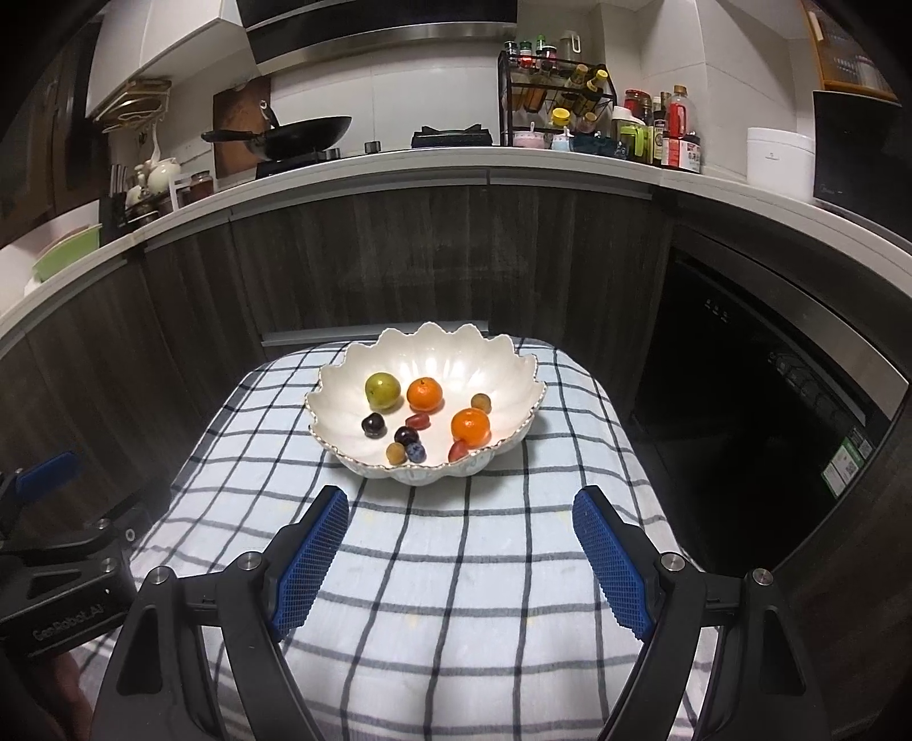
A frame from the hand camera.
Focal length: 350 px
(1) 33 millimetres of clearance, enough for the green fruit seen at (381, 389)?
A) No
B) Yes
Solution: A
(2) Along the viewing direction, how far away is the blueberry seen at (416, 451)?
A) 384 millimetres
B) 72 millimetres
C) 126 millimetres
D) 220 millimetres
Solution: A
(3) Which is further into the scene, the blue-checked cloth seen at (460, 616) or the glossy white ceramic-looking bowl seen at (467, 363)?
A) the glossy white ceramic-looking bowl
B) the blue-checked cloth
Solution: A
